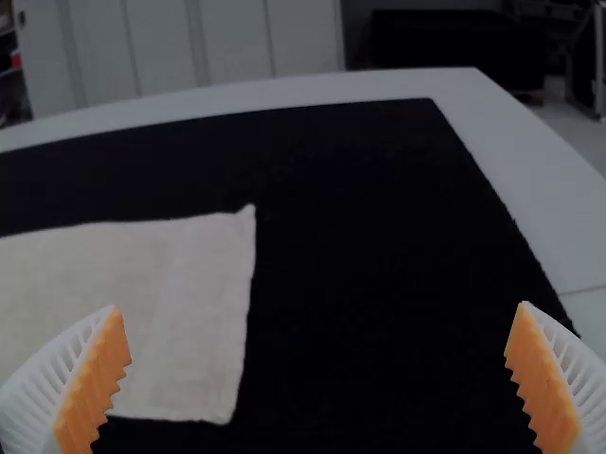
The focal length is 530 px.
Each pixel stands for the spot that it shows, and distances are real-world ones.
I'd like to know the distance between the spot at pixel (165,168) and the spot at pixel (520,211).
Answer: around 45.3 centimetres
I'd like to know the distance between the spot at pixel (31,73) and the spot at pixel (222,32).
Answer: around 138.4 centimetres
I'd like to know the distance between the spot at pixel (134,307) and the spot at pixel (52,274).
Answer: around 12.7 centimetres
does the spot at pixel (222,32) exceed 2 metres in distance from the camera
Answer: yes
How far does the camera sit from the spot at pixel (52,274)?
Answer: around 47.8 centimetres
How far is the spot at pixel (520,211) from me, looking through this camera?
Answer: around 53.3 centimetres
